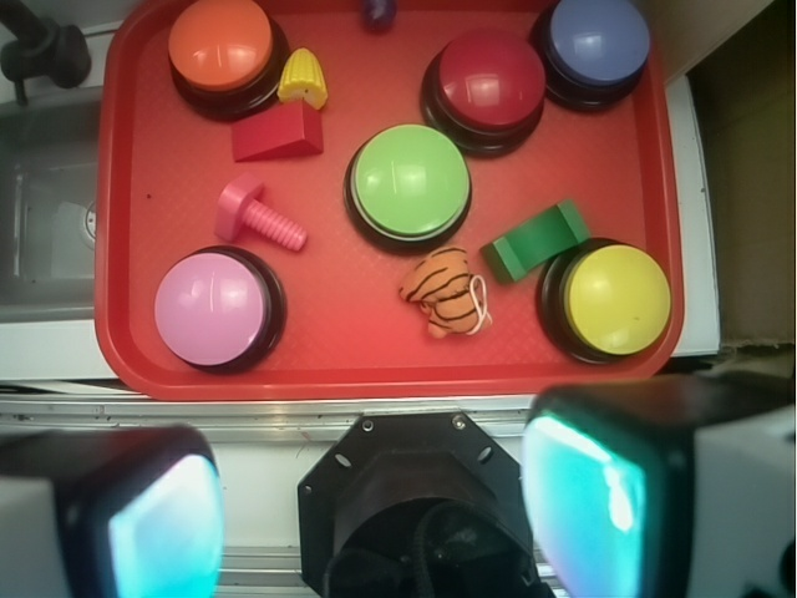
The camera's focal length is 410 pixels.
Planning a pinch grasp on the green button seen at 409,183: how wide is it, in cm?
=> 8 centimeters.
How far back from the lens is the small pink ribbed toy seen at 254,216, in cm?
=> 26 centimeters.
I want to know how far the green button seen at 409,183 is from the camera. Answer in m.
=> 0.25 meters.
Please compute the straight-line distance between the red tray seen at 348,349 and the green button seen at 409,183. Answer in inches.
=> 5 inches.
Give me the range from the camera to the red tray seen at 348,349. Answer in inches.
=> 11 inches.
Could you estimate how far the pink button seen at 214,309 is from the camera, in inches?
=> 10 inches.
